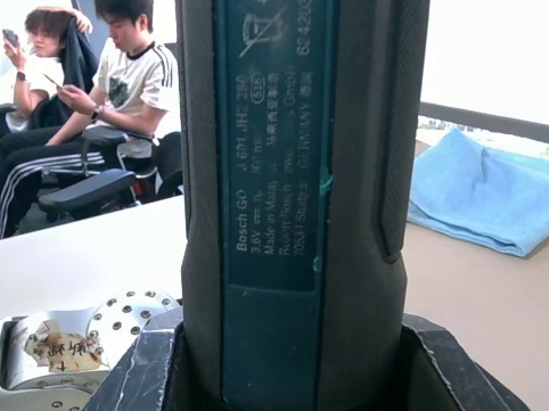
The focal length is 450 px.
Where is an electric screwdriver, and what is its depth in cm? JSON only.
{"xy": [297, 145], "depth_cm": 5.7}
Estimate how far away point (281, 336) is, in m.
0.06
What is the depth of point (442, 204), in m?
0.56
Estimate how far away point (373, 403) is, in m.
0.07
